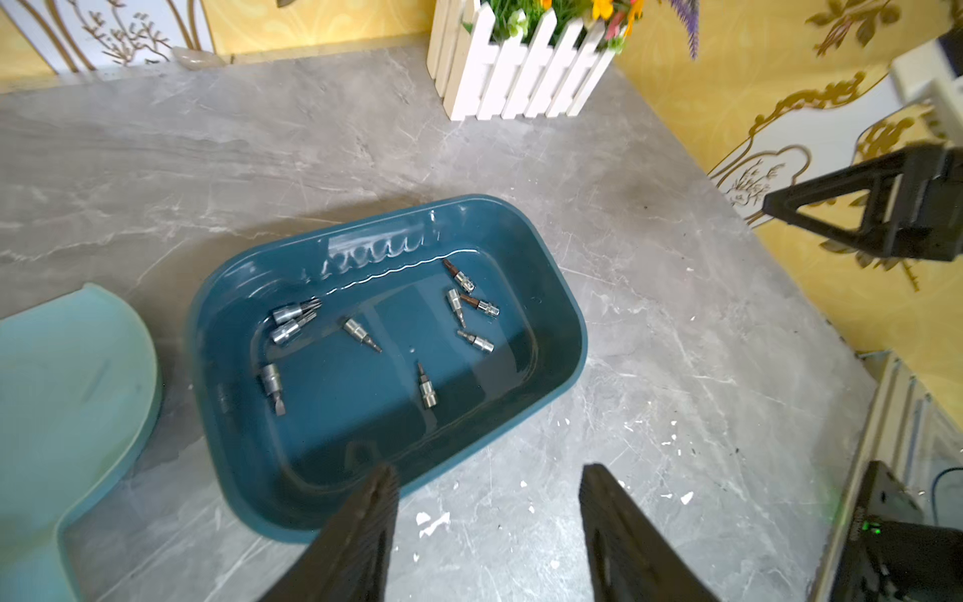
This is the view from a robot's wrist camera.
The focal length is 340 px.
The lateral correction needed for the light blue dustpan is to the left.
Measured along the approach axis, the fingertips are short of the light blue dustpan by 11.7cm.
